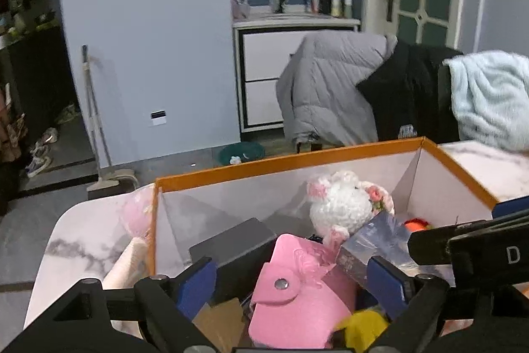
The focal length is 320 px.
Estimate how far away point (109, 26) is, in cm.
123.3
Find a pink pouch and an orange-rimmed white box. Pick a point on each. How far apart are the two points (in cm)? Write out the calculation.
Pink pouch: at (297, 305), depth ≈ 20.5 cm
Orange-rimmed white box: at (284, 164), depth ≈ 29.4 cm
Offset across the image ≈ 10.2 cm
Depth offset = 29.4 - 20.5 = 8.9 cm
Total distance = √(offset across the image² + depth offset²) = √(10.2² + 8.9²) = 13.5 cm
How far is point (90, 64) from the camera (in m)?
1.294
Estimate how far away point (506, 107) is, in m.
0.545
